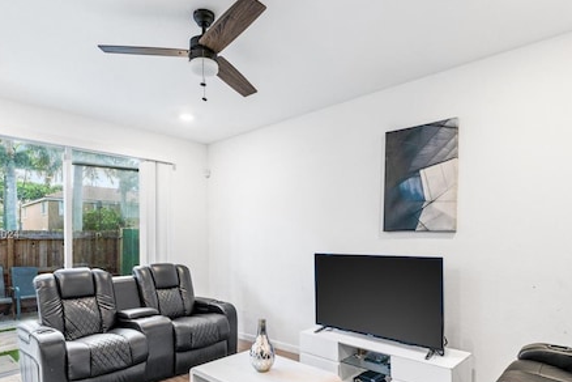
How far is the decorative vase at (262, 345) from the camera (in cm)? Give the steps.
Opposite edges: (258, 320), (270, 369)
Physical size ~ 33.3 cm
Size in pixels = sqrt((270 - 258)**2 + (369 - 320)**2) = 50 px
Focal length ~ 370 px
Depth = focal length * physical size / size in pixels = 370 * 33.3 / 50 = 246.4 cm
